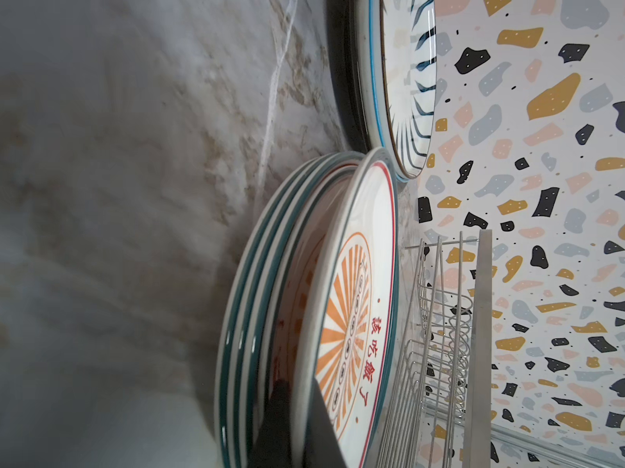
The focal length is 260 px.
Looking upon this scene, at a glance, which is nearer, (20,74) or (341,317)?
(20,74)

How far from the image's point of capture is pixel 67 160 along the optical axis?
6.8cm

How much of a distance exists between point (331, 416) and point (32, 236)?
0.150 m

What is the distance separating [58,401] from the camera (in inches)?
2.60

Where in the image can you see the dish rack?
(442, 324)

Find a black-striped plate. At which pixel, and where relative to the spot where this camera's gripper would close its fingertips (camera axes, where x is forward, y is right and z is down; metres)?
(405,81), offset (0.198, 0.103, -0.203)

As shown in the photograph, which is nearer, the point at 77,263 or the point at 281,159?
the point at 77,263

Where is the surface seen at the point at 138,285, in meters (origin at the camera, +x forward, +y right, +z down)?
(0.085, -0.060, 0.017)

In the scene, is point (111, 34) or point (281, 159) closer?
point (111, 34)

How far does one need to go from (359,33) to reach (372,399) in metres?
0.241

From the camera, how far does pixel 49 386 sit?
65 mm

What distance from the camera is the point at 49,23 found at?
6.5cm

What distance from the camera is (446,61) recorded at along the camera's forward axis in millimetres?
458

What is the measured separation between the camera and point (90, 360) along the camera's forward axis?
0.073 m

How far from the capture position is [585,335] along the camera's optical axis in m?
0.575

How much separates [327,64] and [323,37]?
0.049 feet

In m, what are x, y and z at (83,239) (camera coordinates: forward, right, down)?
(0.071, -0.067, 0.002)

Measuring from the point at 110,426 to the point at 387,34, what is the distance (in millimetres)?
288

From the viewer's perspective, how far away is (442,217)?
1.918 ft

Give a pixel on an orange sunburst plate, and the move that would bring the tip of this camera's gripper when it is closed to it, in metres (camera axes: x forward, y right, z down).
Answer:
(352, 308), offset (0.075, 0.033, -0.011)
